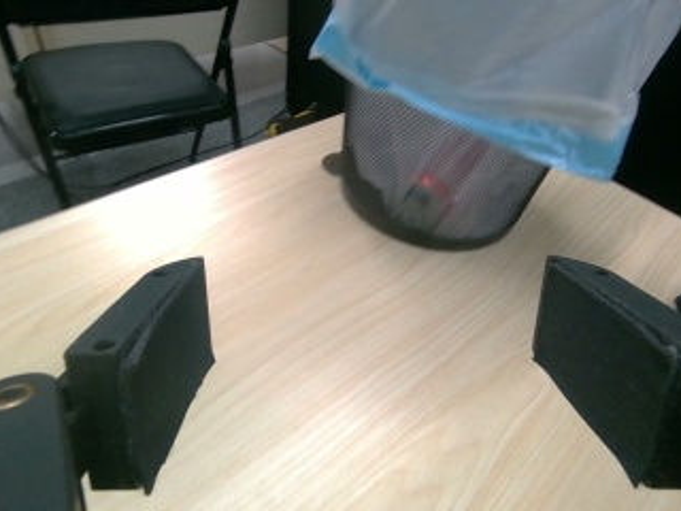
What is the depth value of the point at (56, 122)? 36.0 in
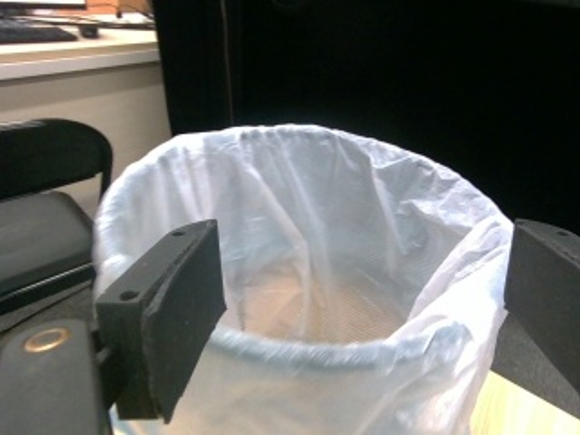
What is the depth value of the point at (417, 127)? 43.6 in
